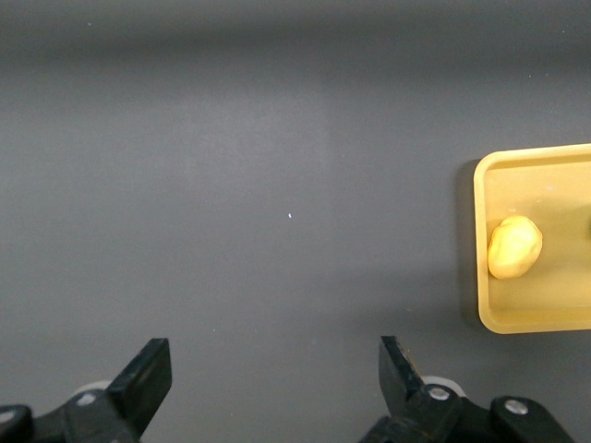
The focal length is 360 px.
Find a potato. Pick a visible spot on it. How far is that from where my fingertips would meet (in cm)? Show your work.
Where the fingertips would meet: pixel (275, 360), depth ~ 16.4 cm
Potato: pixel (515, 246), depth ~ 48.6 cm
Ahead = object depth - fingertip depth = 48.6 - 16.4 = 32.2 cm
Right of the fingertips ~ 30.8 cm
Down from the fingertips ~ -3.3 cm
Straight-line distance = sqrt(ahead**2 + right**2 + down**2) = sqrt(32.2**2 + 30.8**2 + (-3.3)**2) = 44.7 cm
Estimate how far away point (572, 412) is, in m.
0.550
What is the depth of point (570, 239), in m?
0.525
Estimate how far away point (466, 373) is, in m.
0.555
